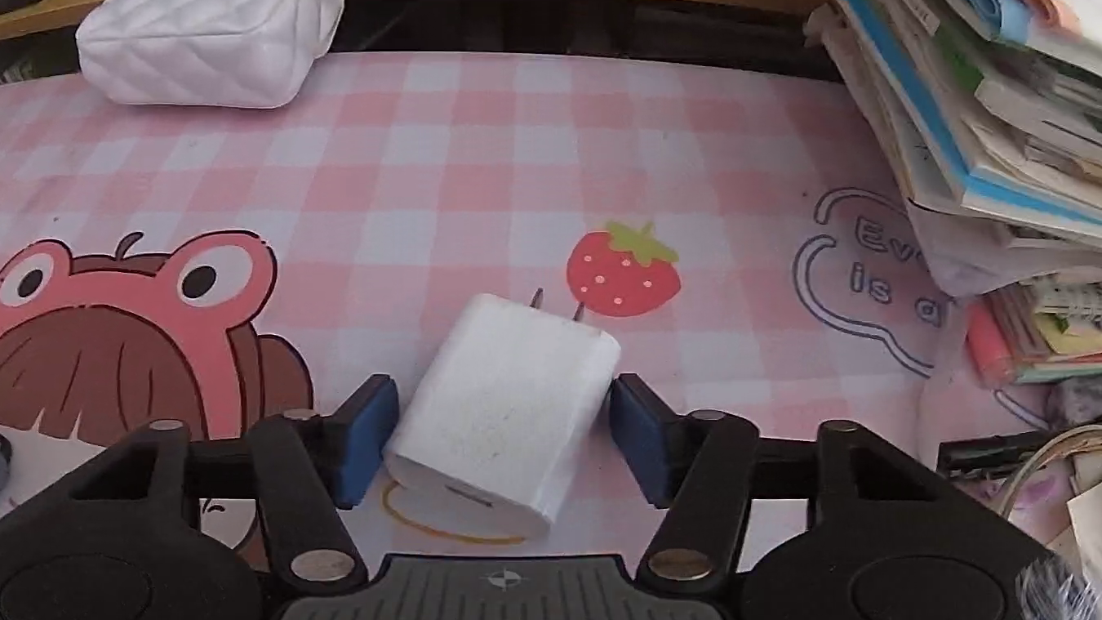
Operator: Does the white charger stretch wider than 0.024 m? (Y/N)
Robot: Y.
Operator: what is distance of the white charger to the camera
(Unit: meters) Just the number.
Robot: 0.134
